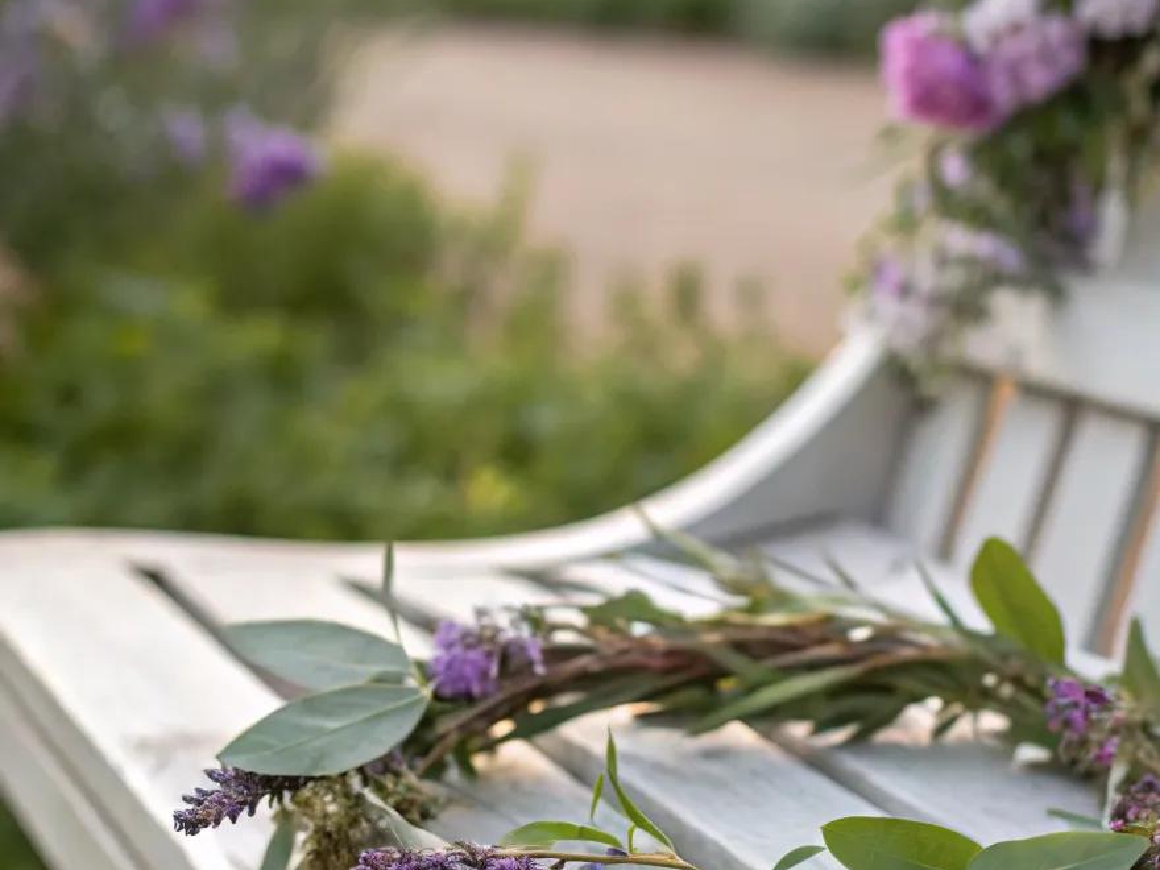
How far from the camera would you say the green oval leaf seen at <328, 732> is?
787 mm.
Is the spot at pixel <755, 506> out past 2000 mm from the camera?
No.
How far away does the spot at pixel <823, 622> sit from the point where this was shot?
896 mm.
How far apart are the spot at pixel <999, 112> and the green oval leaf seen at <328, 732> in real space, point to point?
430 mm.
am i right that the spot at pixel <552, 696> is further from camera than the spot at pixel <999, 112>
No.
